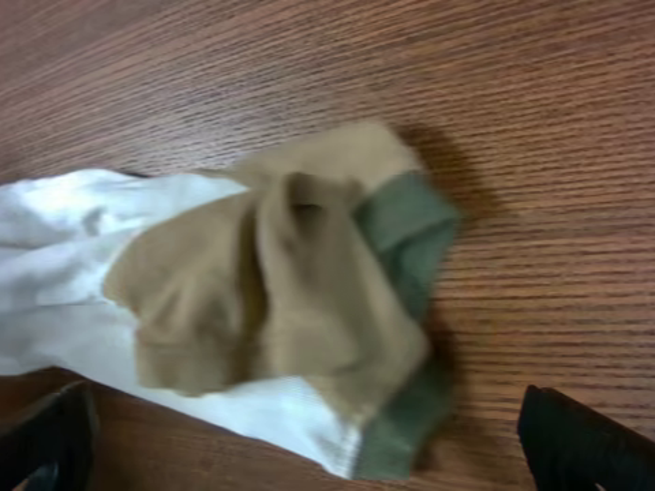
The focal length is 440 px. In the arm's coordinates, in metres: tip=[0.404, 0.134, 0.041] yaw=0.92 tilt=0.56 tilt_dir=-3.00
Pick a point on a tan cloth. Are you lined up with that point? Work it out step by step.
Tan cloth: at (250, 284)
Where the gripper would land: (369, 359)
Offset right in the picture ≈ -0.035 m
Offset up in the picture ≈ 0.021 m
Picture right, in the arm's axes = (cos(yaw), sin(yaw)) = (cos(0.92), sin(0.92)) = (0.606, 0.796)
Picture up, in the arm's axes = (-sin(yaw), cos(yaw)) = (-0.796, 0.606)
Move = offset right × picture right + offset up × picture up = -0.035 × (0.606, 0.796) + 0.021 × (-0.796, 0.606) = (-0.038, -0.015) m
Goal = tip + move = (0.404, 0.134) + (-0.038, -0.015) = (0.366, 0.119) m
Distance to move = √((-0.038)² + (-0.015)²) = 0.041 m
Lined up (within 0.02 m)? 0.041 ≥ 0.02, so no
